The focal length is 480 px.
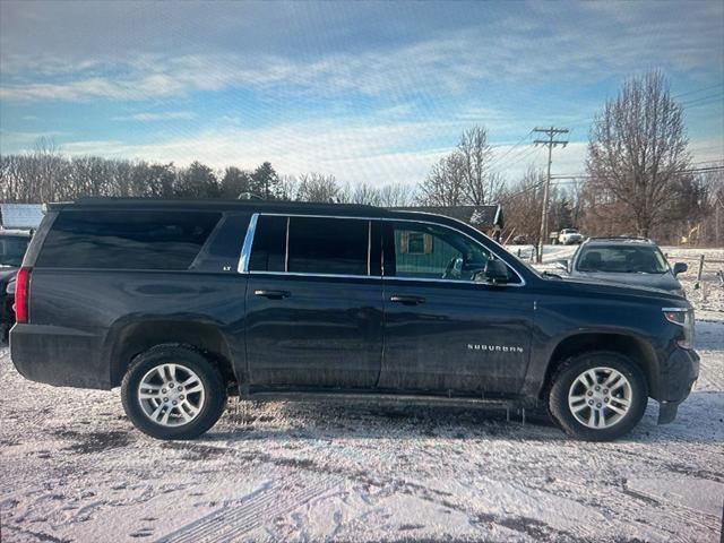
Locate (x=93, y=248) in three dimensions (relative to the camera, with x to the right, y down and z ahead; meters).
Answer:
(-2.34, -0.20, 4.18)

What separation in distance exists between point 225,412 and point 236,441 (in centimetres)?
75

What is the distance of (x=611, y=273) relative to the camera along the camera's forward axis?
8.75 m

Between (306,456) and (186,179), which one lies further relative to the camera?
(186,179)

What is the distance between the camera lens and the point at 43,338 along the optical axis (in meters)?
4.08

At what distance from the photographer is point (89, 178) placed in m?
52.9

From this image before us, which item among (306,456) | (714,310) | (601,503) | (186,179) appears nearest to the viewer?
(601,503)

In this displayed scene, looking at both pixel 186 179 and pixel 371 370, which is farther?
pixel 186 179

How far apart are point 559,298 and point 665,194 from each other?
22240 millimetres

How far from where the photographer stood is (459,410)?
4.89m

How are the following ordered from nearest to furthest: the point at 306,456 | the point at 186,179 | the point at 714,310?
the point at 306,456 → the point at 714,310 → the point at 186,179

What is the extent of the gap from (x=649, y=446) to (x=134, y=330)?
4.59 metres

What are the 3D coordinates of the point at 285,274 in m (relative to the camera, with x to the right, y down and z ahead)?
(-0.66, 0.02, 4.18)

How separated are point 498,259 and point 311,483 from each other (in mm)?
2393

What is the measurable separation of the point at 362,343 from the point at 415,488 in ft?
4.07

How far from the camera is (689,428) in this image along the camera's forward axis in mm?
4559

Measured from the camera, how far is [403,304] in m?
4.13

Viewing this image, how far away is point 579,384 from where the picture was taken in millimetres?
4223

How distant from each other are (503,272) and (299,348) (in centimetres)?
189

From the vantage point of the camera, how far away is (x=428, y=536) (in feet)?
9.27

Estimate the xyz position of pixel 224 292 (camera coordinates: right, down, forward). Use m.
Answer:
(-1.18, 0.18, 4.11)

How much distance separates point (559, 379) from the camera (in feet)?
13.8
